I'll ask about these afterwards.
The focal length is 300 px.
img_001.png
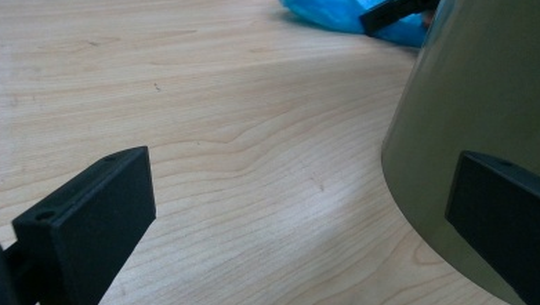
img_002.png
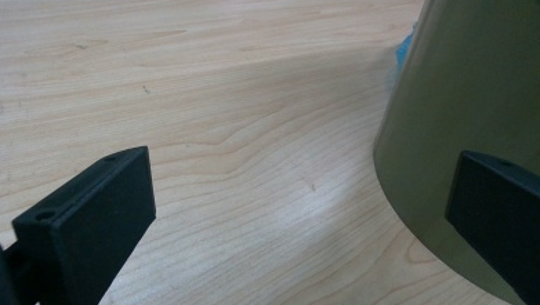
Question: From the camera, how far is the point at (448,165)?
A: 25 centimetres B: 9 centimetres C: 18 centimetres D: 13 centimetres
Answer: D

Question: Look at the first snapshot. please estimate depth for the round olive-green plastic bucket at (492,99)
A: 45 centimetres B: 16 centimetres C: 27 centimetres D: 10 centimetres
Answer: D

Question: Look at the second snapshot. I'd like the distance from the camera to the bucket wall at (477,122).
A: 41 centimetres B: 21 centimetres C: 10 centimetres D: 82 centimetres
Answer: C

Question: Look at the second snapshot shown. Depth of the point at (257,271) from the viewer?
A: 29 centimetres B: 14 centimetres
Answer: B

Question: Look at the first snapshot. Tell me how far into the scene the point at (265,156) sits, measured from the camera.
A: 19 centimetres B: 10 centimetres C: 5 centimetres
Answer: A

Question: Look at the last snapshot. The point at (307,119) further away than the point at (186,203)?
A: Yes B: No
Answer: A

